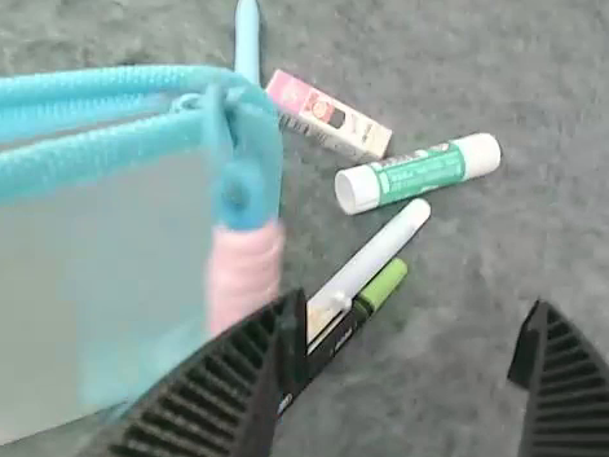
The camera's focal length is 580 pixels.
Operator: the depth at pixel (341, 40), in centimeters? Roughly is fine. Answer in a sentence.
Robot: The distance between the lens and pixel (341, 40) is 29 centimeters.
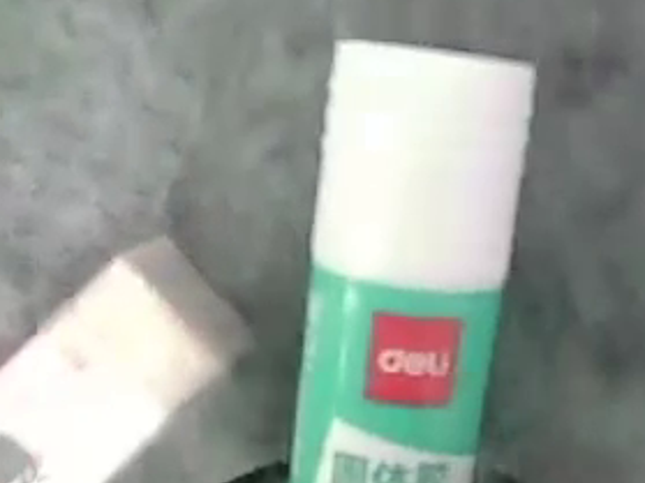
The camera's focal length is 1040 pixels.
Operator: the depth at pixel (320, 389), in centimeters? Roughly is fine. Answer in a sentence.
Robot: The distance between the lens and pixel (320, 389) is 12 centimeters.
